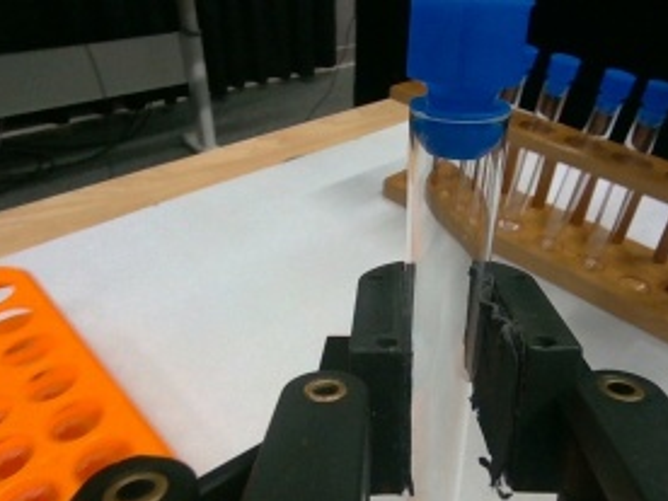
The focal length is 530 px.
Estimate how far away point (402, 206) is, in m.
0.403
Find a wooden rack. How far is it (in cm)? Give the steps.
Location: (664, 294)
Edge pixels: (598, 304), (649, 156)
Span in the image = √((649 - 598)² + (304 - 156)²) = 157 px
Physical span ≈ 9.0 cm
Distance = focal length × physical span / span in the image = 530 × 9.0 / 157 = 30.4 cm
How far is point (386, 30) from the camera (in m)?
1.355
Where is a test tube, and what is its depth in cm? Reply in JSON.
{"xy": [550, 110], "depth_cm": 31.7}
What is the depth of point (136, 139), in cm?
189.5
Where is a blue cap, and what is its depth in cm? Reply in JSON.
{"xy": [565, 64], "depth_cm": 29.5}
